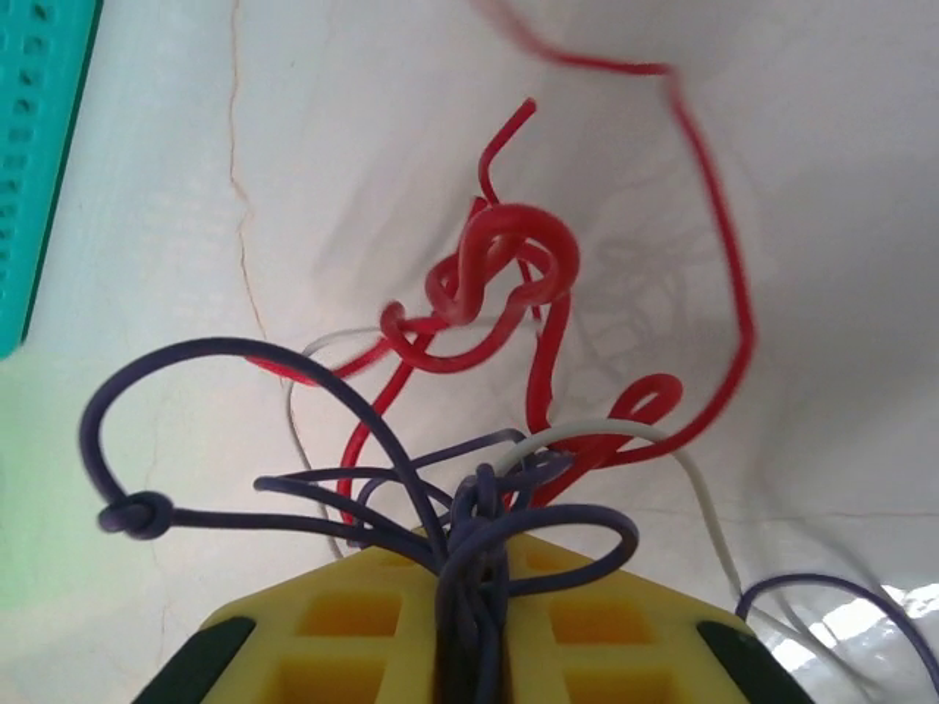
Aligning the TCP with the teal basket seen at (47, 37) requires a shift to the left.
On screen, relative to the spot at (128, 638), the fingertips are higher.
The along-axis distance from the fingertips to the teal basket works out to 137mm.
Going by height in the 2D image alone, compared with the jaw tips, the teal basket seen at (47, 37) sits higher.
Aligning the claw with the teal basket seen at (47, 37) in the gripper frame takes 136mm left and 80mm up.
